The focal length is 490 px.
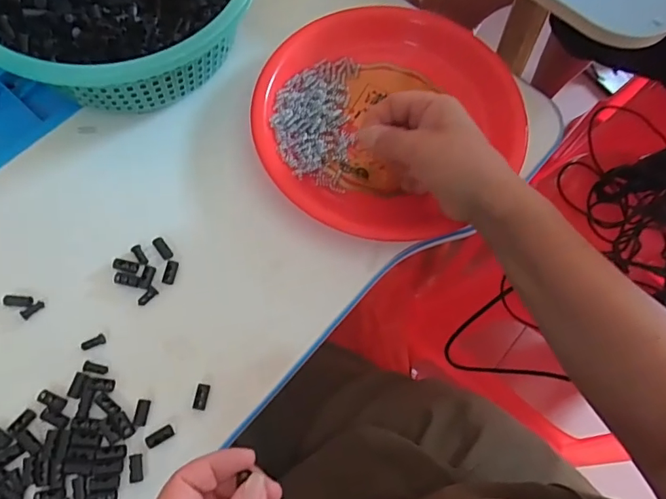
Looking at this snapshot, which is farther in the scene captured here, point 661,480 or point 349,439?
point 349,439

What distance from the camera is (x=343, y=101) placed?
1.479 ft

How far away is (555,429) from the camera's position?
2.796 ft

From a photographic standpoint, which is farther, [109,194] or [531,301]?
[109,194]

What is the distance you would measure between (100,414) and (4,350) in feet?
0.291

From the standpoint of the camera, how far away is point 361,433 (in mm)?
440

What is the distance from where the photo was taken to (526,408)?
0.883 metres

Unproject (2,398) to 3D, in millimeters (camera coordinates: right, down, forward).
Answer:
(-235, 106, 351)

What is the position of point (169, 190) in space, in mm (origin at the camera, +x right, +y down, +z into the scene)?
(-138, -50, 416)

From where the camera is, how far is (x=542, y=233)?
329 millimetres

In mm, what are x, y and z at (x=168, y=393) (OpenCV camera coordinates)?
(-119, 104, 358)

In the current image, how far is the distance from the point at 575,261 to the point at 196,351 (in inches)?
10.73

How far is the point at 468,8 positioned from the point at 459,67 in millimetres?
869

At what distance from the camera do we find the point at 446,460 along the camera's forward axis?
411mm

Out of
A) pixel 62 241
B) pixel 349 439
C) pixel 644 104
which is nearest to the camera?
pixel 62 241

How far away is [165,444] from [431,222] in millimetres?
264

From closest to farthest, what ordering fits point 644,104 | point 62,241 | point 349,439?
1. point 62,241
2. point 349,439
3. point 644,104

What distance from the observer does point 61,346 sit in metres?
0.364

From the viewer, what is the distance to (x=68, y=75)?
1.232 feet

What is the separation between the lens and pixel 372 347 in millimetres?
851

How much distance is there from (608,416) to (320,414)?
23.6cm

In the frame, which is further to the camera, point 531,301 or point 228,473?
point 531,301

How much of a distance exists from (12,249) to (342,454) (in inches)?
12.55
